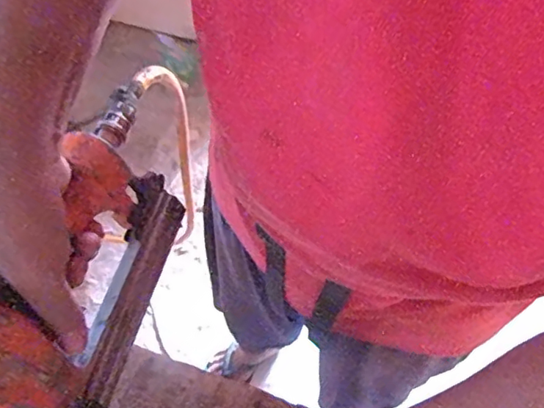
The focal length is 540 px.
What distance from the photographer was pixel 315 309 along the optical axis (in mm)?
493

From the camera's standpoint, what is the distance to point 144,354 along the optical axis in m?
0.50

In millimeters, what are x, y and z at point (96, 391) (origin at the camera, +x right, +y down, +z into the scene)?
(-133, 145, 412)

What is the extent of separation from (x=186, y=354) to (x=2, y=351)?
3.385 ft

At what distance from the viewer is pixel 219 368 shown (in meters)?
1.26

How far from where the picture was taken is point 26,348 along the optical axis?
0.34 m

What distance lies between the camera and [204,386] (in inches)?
18.85

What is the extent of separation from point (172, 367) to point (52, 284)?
0.17m

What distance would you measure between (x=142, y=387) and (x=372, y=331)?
0.22m

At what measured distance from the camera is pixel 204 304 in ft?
4.45

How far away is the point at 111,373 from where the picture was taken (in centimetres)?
42.7

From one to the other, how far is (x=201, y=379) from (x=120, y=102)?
0.815 feet

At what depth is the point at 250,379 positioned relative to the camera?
4.126 ft

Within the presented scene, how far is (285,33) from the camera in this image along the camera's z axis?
0.42 meters

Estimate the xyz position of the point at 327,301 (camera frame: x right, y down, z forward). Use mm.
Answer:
(51, 89, 472)

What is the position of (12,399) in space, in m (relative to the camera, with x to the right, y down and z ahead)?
(-0.157, 0.120, 0.332)

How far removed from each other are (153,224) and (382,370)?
332 mm
